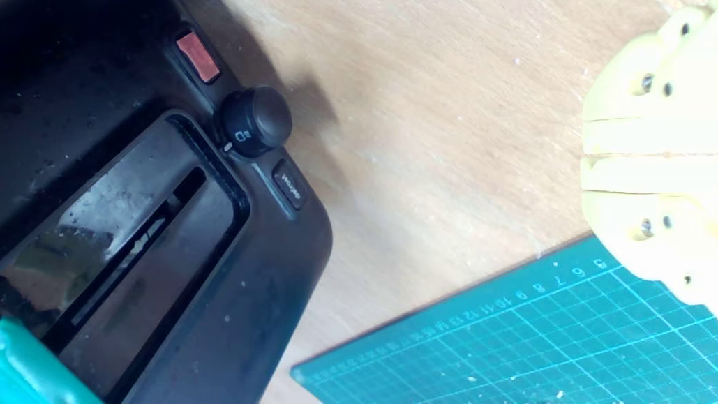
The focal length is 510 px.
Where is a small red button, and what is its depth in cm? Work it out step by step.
Position in the image: (190, 45)
Edges: (184, 36), (213, 78)
Span in pixels = sqrt((213 - 184)^2 + (78 - 36)^2) = 51 px
Actual span: about 2.6 cm
Depth = focal length * actual span / span in pixels = 510 * 2.6 / 51 = 26.0 cm
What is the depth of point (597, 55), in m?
0.246
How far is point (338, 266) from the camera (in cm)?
41.4
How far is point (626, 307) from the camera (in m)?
0.318
